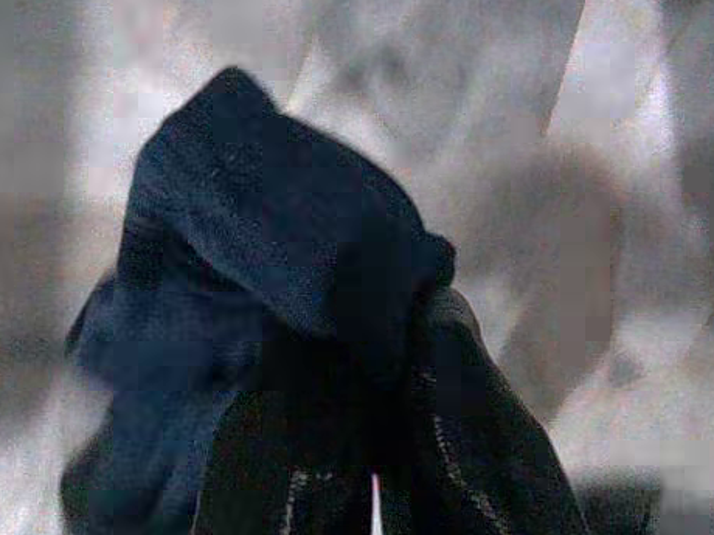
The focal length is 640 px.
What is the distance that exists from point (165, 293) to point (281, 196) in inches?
1.51

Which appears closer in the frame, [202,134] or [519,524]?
[519,524]

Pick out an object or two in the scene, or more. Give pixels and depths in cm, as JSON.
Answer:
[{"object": "dark blue cloth", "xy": [266, 219], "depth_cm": 7.2}]

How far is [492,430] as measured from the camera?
64 millimetres

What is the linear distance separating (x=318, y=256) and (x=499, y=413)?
25mm

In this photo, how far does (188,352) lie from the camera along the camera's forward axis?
101mm

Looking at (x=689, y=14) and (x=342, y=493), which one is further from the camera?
(x=689, y=14)

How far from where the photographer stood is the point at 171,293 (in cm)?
9.9

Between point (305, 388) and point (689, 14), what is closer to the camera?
point (305, 388)

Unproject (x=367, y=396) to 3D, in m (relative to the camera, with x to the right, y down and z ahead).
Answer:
(0.001, 0.014, 0.069)

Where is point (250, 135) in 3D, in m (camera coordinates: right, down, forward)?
(-0.013, -0.016, 0.077)

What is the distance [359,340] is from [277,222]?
16 millimetres

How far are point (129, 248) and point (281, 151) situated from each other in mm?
43

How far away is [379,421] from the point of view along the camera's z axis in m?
0.07

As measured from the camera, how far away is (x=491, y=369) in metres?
0.07

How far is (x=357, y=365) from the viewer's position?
0.227 feet

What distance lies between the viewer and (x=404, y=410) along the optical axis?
0.224 ft

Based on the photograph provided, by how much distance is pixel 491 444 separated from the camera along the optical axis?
0.06 metres
